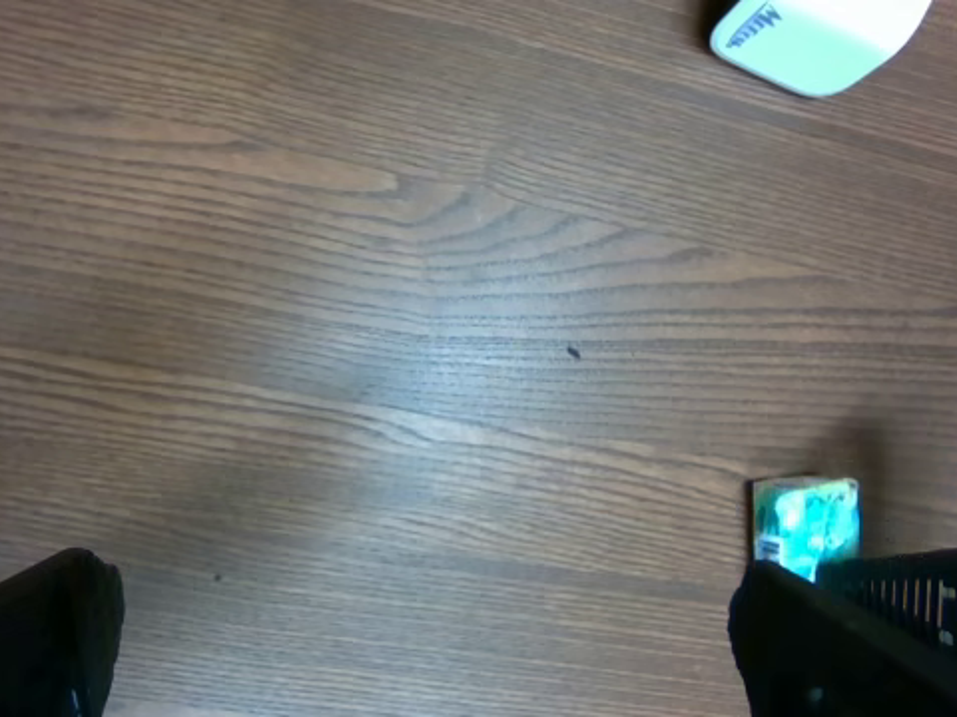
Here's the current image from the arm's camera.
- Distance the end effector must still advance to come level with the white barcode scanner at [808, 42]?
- That'd be 313 mm.
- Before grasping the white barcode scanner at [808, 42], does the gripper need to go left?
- no
